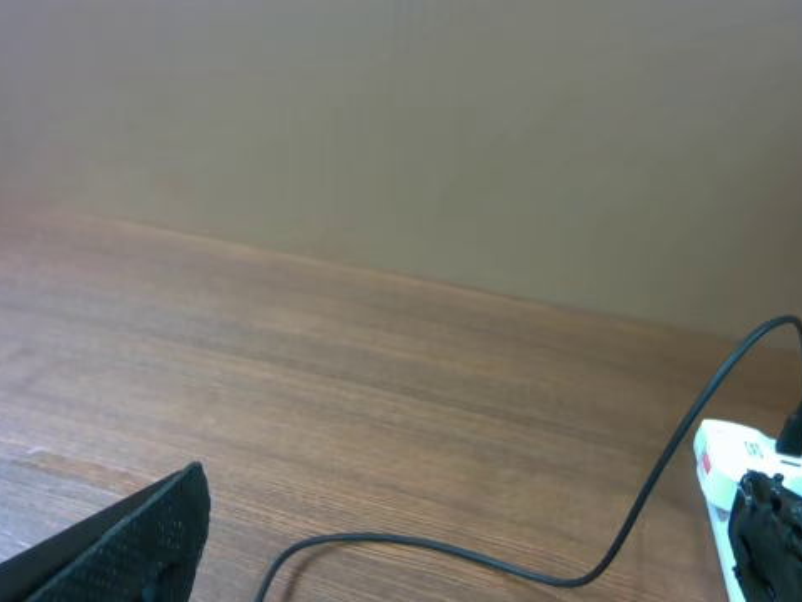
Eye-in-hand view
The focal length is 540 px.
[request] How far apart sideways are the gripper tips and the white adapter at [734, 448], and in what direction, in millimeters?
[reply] Right by 161 millimeters.
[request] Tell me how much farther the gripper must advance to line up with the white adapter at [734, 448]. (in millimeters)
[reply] 194 millimeters.
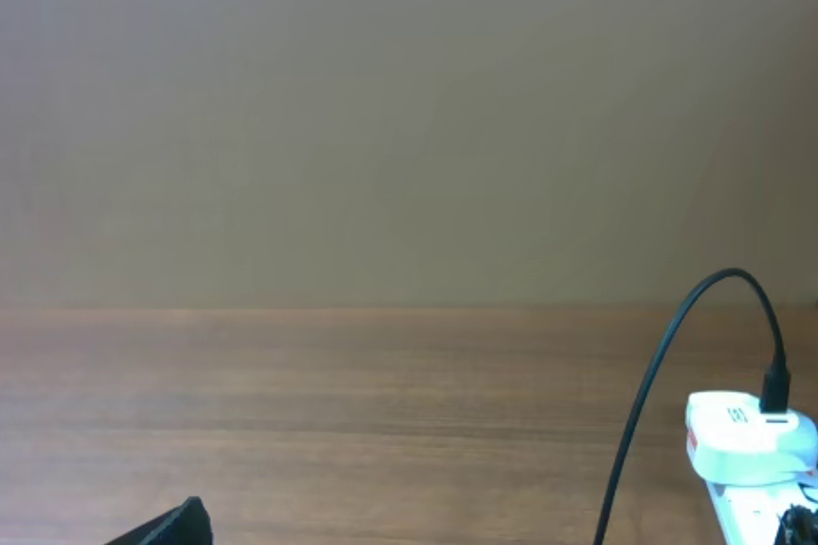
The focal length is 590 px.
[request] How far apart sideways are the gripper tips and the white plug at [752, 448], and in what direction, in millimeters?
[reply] Right by 141 millimeters.
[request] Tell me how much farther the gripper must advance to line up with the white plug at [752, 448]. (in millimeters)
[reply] 190 millimeters.
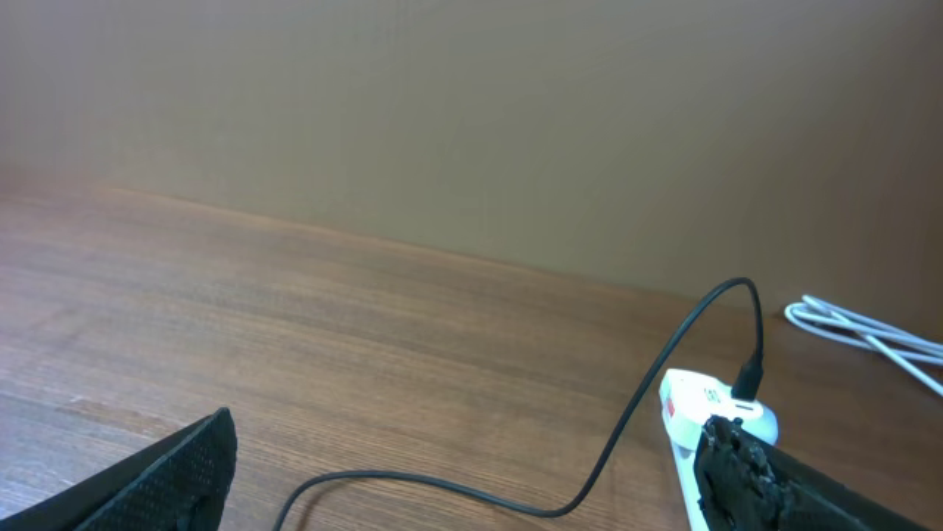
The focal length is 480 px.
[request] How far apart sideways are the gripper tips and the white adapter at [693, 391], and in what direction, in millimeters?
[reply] Right by 159 millimeters.
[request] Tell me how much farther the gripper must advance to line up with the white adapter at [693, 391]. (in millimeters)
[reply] 199 millimeters.
